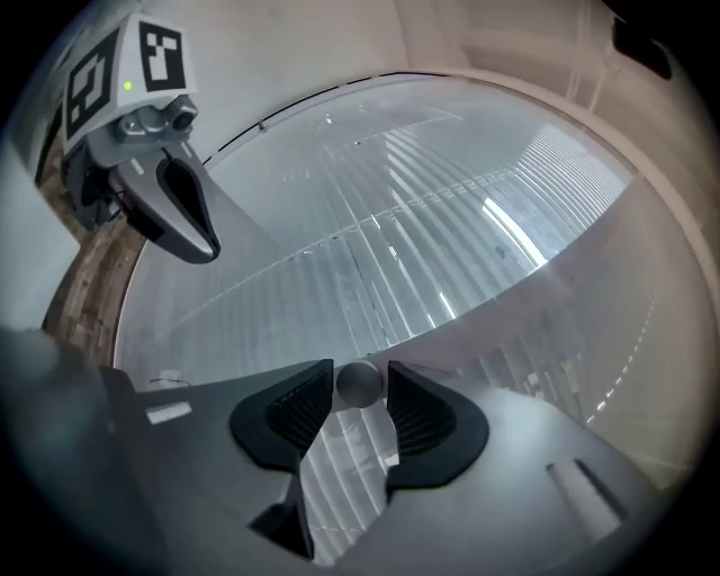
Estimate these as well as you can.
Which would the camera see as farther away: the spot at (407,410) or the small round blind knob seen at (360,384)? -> The small round blind knob seen at (360,384)
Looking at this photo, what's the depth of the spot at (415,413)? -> 6.8 cm
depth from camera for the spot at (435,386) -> 6.5 cm
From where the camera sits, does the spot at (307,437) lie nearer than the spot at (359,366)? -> Yes
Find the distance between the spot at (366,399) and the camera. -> 9.5 cm
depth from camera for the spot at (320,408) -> 7.8 cm
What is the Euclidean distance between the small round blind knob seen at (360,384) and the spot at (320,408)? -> 3.0 cm
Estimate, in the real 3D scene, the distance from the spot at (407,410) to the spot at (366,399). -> 3.1 cm
